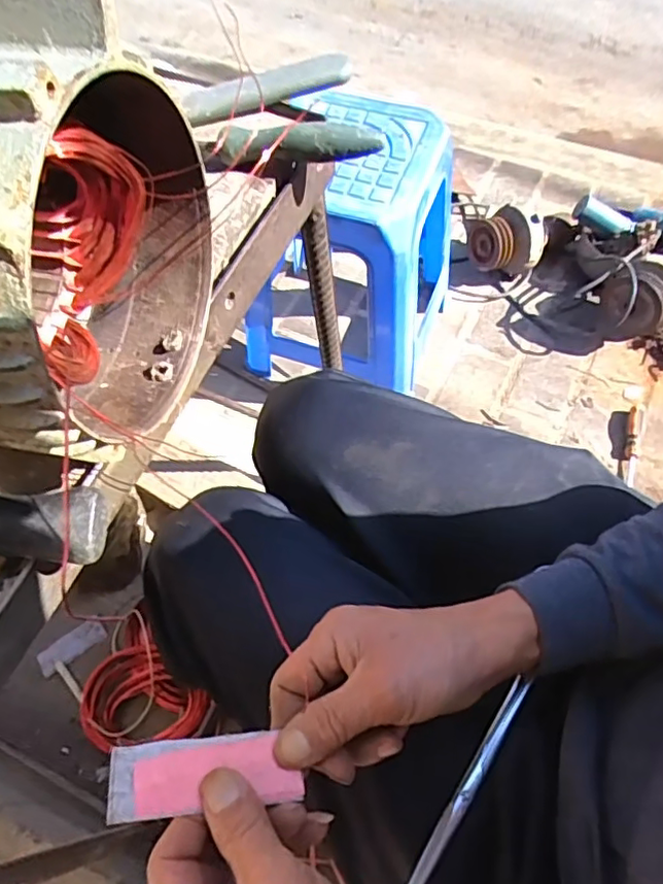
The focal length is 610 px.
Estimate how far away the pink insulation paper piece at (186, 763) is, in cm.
30.6
